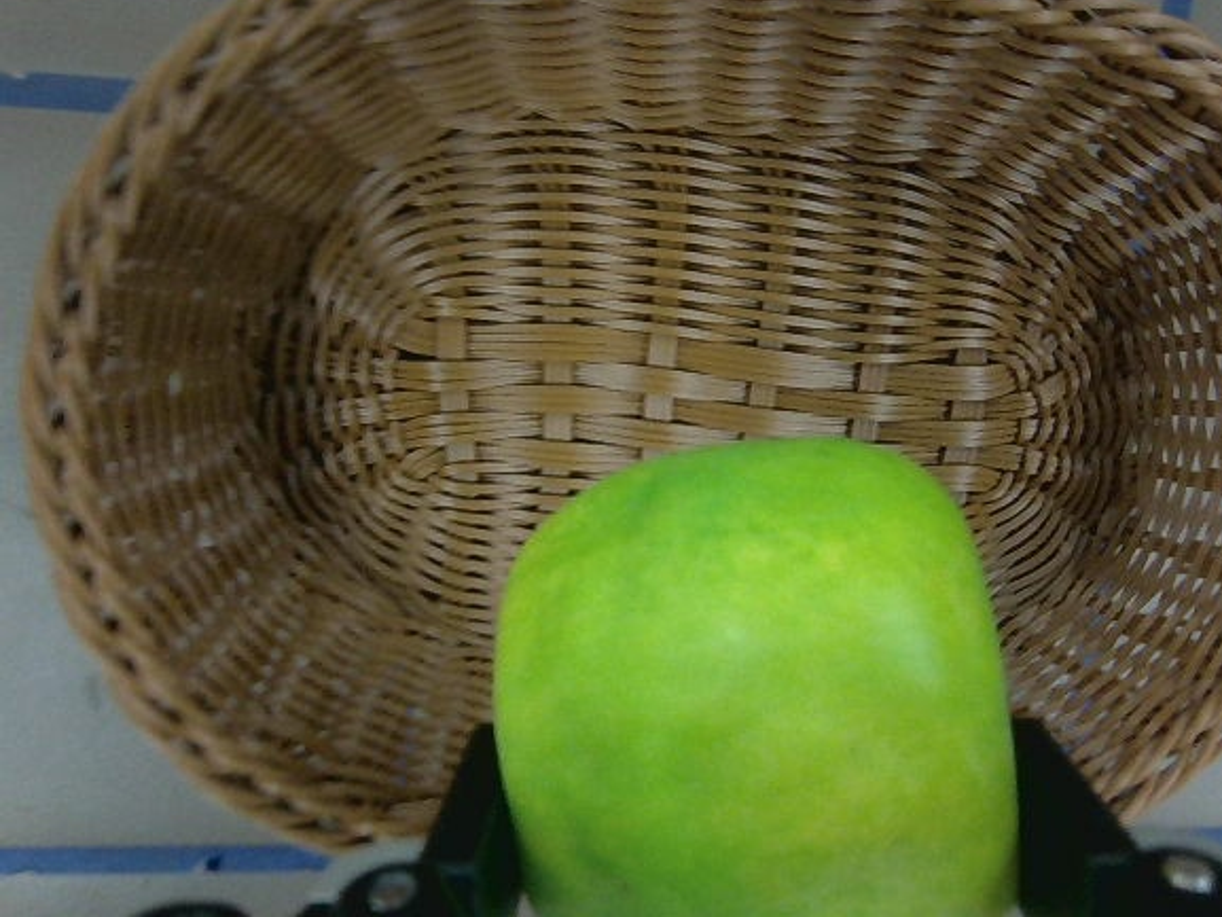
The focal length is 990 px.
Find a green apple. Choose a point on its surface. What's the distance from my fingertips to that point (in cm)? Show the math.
Where the fingertips would meet: at (754, 763), depth ~ 16.0 cm
Green apple: at (750, 693), depth ~ 14.2 cm
Ahead = object depth - fingertip depth = 14.2 - 16.0 = -1.8 cm
Right of the fingertips ~ -0.2 cm
Down from the fingertips ~ -1.7 cm
Total distance = sqrt(ahead**2 + right**2 + down**2) = sqrt((-1.8)**2 + (-0.2)**2 + (-1.7)**2) = 2.5 cm
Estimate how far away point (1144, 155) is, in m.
0.28
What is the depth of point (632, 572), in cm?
15.1
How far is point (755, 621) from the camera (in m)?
0.14
